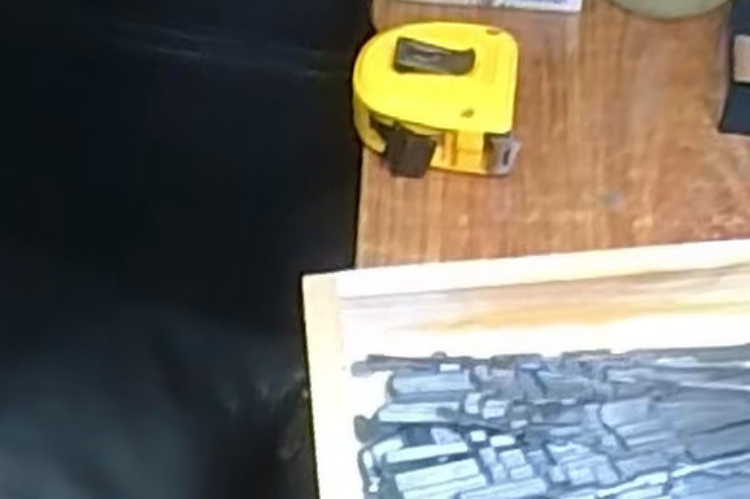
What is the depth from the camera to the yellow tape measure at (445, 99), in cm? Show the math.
Edges: (352, 99), (517, 99)
Physical size across the line of sight ≈ 6.9 cm
Size in pixels = 517 − 352 = 165 px
Focal length ≈ 1110 px
Distance from the camera = focal length × physical size ÷ size in pixels = 1110 × 6.9 ÷ 165 = 46.4 cm
